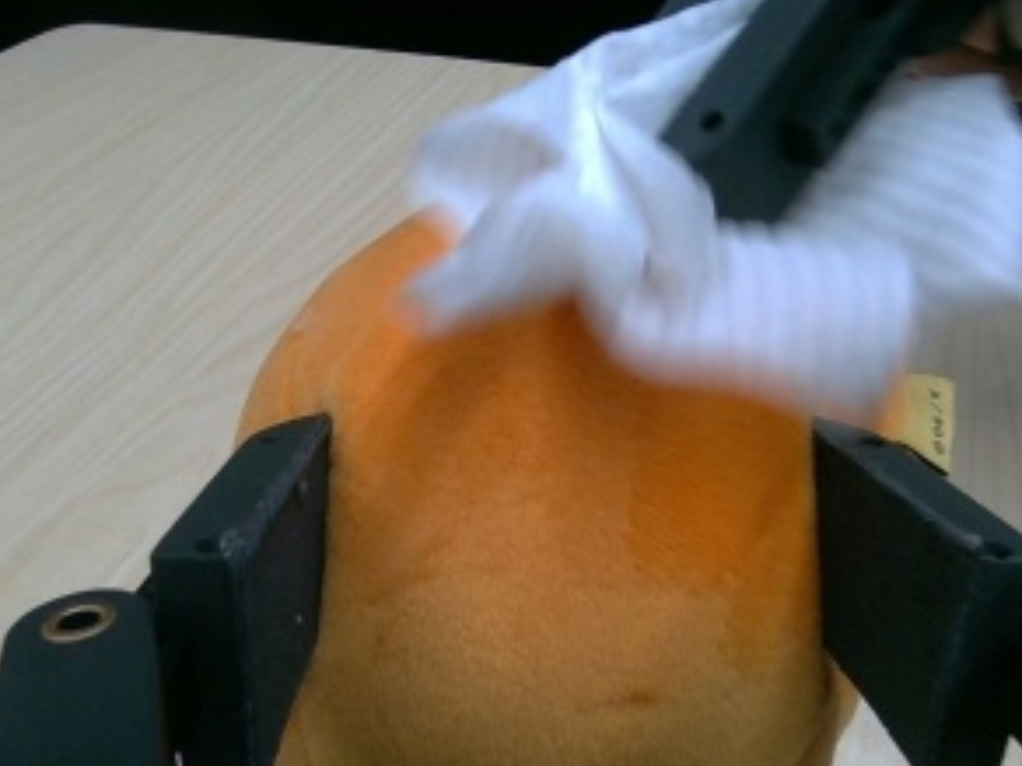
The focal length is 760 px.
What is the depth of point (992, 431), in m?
0.221
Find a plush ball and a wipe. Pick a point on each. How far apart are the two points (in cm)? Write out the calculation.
Plush ball: pixel (572, 683), depth ~ 7.8 cm
Wipe: pixel (778, 309), depth ~ 9.3 cm
Difference in the image plane ~ 4.9 cm
Depth difference = 9.3 - 7.8 = 1.5 cm
Total distance = sqrt(difference in the image plane**2 + depth difference**2) = sqrt(4.9**2 + 1.5**2) = 5.1 cm
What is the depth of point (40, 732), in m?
0.052
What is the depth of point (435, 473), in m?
0.085
